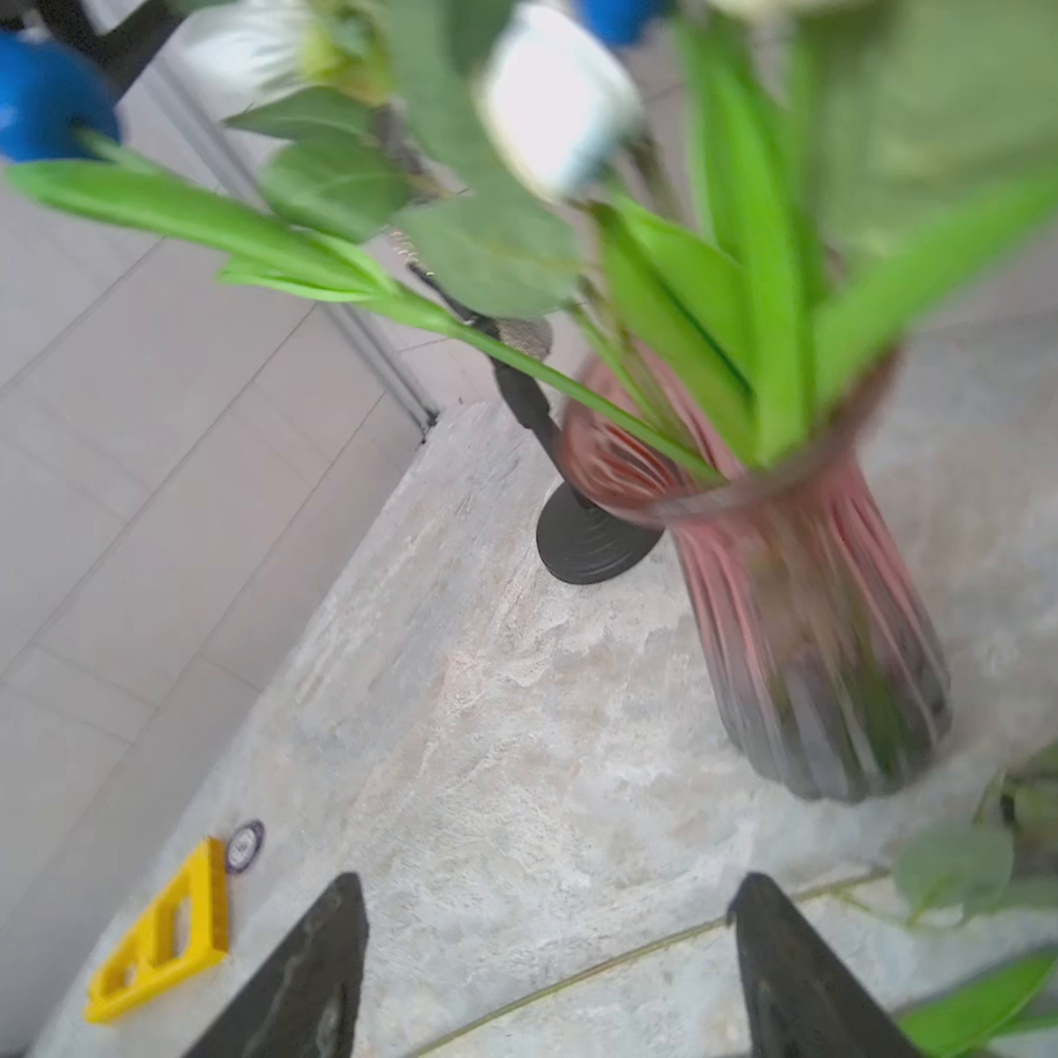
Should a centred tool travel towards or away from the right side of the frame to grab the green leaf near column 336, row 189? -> away from
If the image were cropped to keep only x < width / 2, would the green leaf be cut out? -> no
